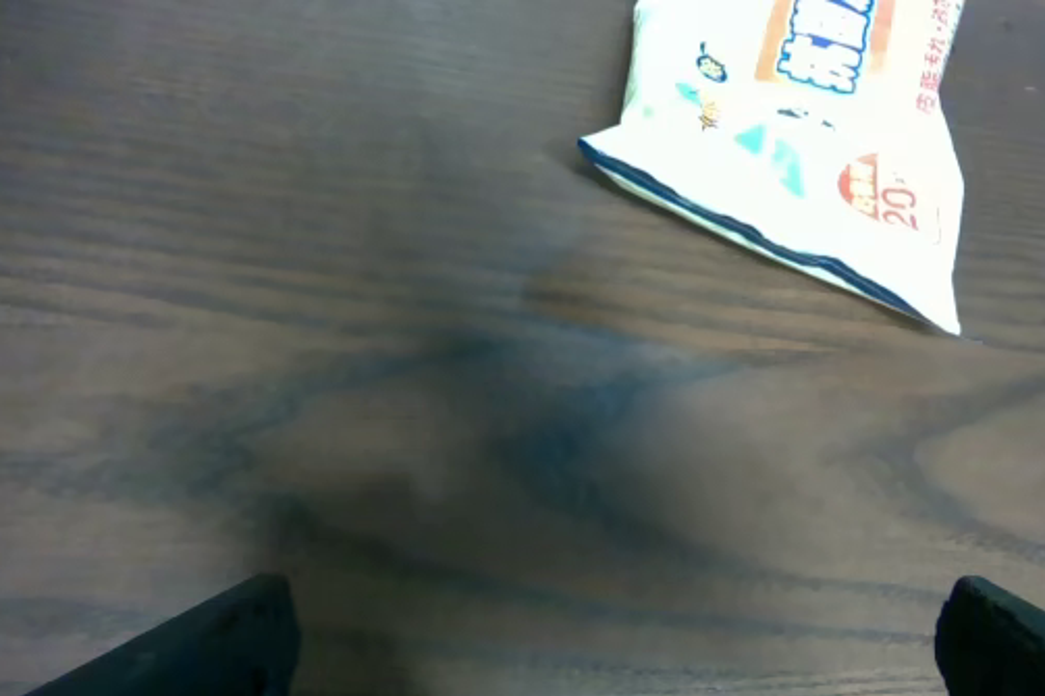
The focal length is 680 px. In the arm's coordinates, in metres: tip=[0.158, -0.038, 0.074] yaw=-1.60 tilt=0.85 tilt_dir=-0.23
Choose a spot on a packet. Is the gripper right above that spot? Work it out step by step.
Packet: pixel (807, 104)
Going straight down, the gripper lands at: (535, 623)
Offset right in the picture ≈ 0.075 m
Offset up in the picture ≈ 0.155 m
Picture right, in the arm's axes = (cos(yaw), sin(yaw)) = (cos(-1.60), sin(-1.60)) = (-0.029, -1.000)
Picture up, in the arm's axes = (-sin(yaw), cos(yaw)) = (1.000, -0.029)
Move = offset right × picture right + offset up × picture up = 0.075 × (-0.029, -1.000) + 0.155 × (1.000, -0.029) = (0.153, -0.079) m
Goal = tip + move = (0.158, -0.038) + (0.153, -0.079) = (0.311, -0.117) m
Length of the move = √(0.153² + (-0.079)²) = 0.172 m
Lined up (within 0.02 m)? 0.172 ≥ 0.02, so no
